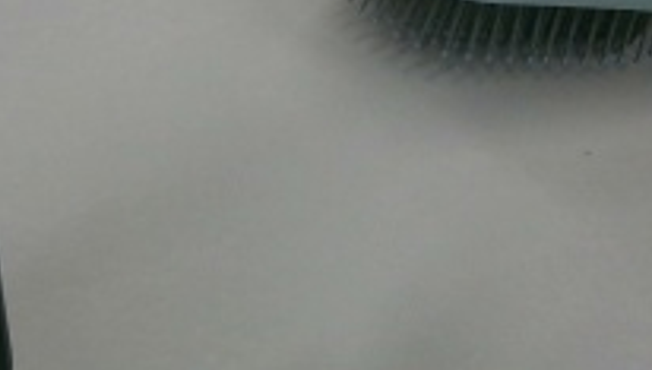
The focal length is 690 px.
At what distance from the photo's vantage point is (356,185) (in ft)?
0.591

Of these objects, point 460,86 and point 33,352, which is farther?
point 460,86

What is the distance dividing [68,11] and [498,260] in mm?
146

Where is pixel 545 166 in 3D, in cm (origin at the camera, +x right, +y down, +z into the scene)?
(6.0, -0.5, 19.2)

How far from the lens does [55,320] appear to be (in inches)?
5.74

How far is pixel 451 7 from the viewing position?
230 millimetres

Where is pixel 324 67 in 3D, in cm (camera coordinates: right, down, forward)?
(-0.1, -3.5, 20.6)

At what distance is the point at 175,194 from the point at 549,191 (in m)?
0.098

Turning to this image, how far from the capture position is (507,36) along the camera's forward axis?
0.225 metres

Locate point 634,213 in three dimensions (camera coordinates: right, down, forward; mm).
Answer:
(81, 8, 185)

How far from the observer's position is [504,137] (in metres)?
0.197

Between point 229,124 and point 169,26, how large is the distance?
4.4 cm

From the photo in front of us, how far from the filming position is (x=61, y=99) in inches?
7.30

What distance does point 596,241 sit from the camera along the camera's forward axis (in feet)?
0.584

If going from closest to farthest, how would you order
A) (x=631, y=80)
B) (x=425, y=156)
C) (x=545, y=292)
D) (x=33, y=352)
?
(x=33, y=352)
(x=545, y=292)
(x=425, y=156)
(x=631, y=80)

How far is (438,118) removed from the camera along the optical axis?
198 mm

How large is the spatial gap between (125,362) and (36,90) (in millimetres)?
86

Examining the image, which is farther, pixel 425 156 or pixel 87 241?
pixel 425 156

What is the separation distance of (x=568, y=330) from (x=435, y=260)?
0.111 ft

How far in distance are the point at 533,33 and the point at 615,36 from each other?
0.028 meters

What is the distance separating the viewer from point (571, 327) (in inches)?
6.36

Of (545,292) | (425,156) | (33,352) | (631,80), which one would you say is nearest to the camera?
(33,352)

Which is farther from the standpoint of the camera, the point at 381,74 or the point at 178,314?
the point at 381,74
